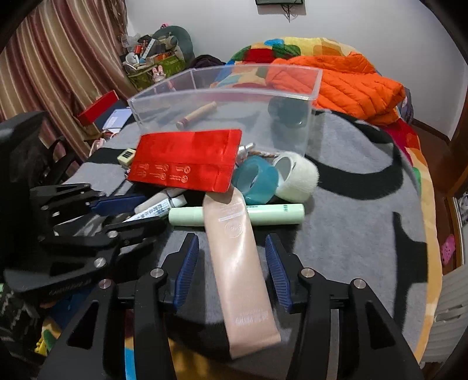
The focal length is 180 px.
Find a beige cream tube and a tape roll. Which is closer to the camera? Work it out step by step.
Beige cream tube: pixel (251, 327), depth ≈ 7.9 cm
Tape roll: pixel (298, 173), depth ≈ 12.6 cm
Comparison: 7.9 < 12.6
Closer to the camera: beige cream tube
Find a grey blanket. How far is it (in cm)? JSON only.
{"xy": [363, 229], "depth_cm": 12.2}
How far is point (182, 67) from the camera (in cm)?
145.7
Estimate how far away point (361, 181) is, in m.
0.153
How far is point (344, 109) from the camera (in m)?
0.351
